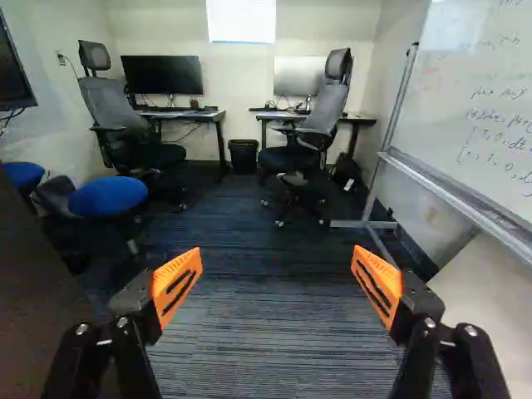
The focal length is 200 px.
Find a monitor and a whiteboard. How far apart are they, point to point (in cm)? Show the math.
Monitor: at (150, 74), depth ≈ 209.0 cm
Whiteboard: at (464, 122), depth ≈ 74.0 cm
Offset across the image ≈ 230.6 cm
Depth offset = 209.0 - 74.0 = 135.0 cm
Straight-line distance = sqrt(offset across the image^2 + depth offset^2) = sqrt(230.6^2 + 135.0^2) = 267.2 cm
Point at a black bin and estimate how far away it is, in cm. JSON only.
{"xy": [243, 150], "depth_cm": 245.2}
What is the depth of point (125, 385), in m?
0.07
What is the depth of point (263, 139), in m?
2.56
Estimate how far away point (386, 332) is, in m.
0.95
